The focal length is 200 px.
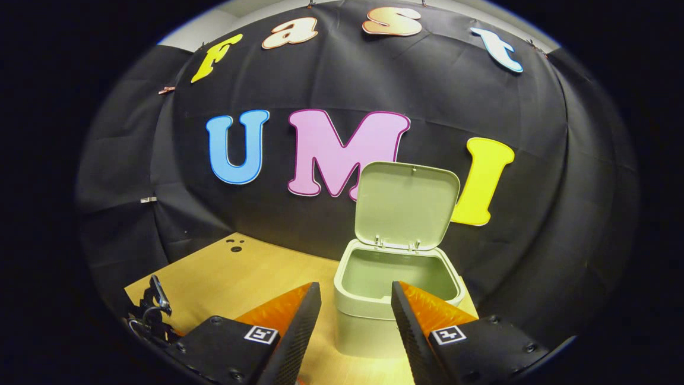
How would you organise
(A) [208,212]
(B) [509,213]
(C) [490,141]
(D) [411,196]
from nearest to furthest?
(D) [411,196] < (C) [490,141] < (B) [509,213] < (A) [208,212]

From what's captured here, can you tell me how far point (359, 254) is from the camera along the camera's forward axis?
38.9cm

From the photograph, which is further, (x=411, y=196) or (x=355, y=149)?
(x=355, y=149)

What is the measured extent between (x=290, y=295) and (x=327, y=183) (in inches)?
18.63

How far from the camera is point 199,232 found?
0.779 metres

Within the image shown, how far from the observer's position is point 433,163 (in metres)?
0.464

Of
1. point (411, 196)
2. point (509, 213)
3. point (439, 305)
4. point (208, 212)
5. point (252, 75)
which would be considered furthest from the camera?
point (208, 212)

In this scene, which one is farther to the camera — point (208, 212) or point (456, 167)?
point (208, 212)

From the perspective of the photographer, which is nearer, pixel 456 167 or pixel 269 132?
pixel 456 167

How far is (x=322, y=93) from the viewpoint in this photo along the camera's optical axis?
0.487 meters

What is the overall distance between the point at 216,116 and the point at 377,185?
0.685 metres

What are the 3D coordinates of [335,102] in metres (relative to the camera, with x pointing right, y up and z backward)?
(-0.022, 0.290, -0.486)

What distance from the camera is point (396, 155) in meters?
0.486

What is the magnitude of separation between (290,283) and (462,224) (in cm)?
59.7

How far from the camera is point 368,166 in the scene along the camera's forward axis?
0.331 m

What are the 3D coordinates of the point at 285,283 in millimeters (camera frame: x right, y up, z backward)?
(-195, -338, -546)

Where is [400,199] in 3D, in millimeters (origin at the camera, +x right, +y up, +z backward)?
(109, -15, -342)

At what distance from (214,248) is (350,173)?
0.722 m

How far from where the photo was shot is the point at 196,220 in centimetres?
76.7

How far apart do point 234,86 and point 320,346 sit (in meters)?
0.959

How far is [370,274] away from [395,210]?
0.656ft

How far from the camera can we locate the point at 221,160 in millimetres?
616

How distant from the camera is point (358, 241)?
15.30 inches
